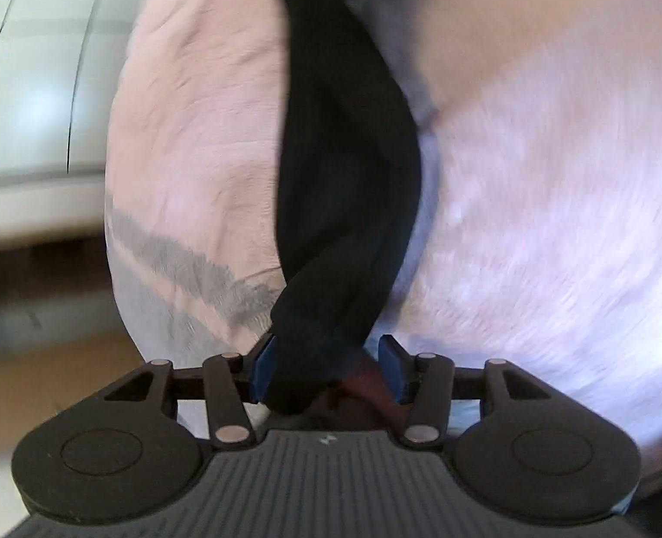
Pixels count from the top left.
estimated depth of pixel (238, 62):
9 in
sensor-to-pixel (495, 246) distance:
5 in
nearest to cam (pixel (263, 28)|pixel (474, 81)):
pixel (474, 81)
